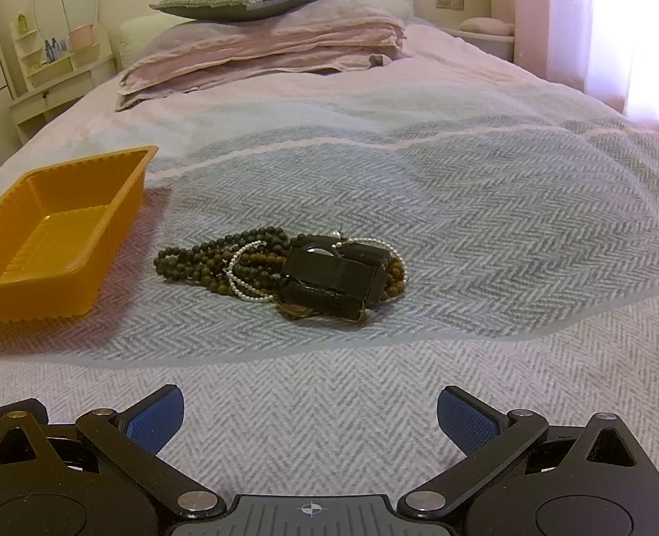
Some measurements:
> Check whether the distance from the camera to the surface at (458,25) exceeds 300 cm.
no
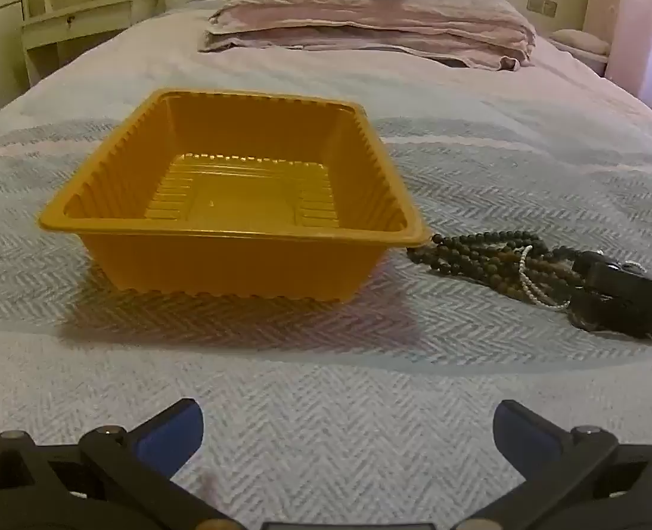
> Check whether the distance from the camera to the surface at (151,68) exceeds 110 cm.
no
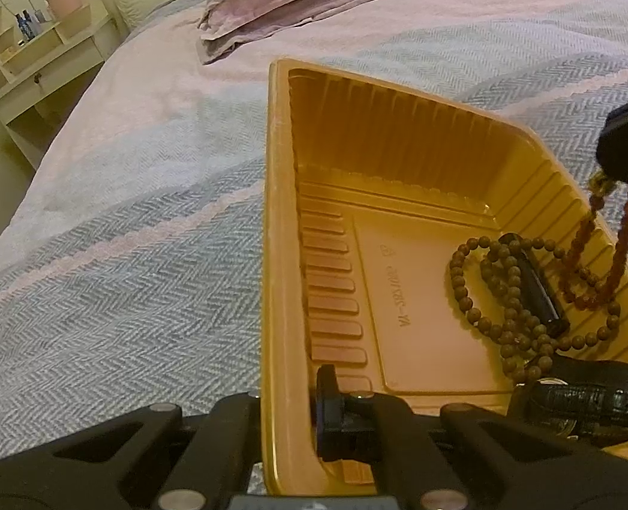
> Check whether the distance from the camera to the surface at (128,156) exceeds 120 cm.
no
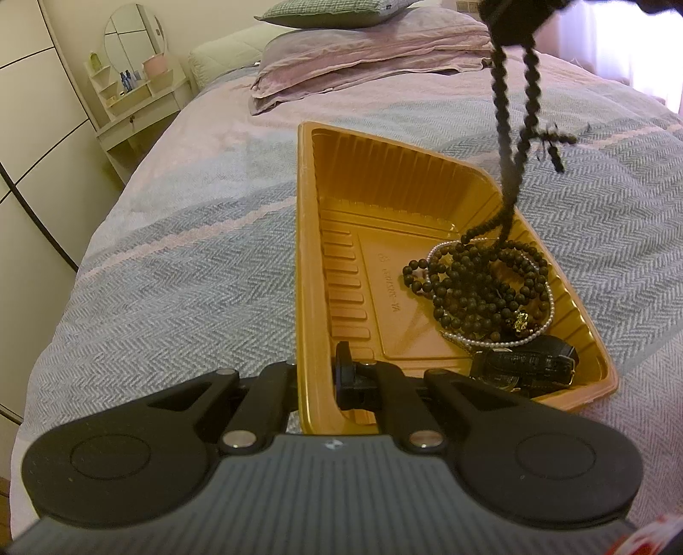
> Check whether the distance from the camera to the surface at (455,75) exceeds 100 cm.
no
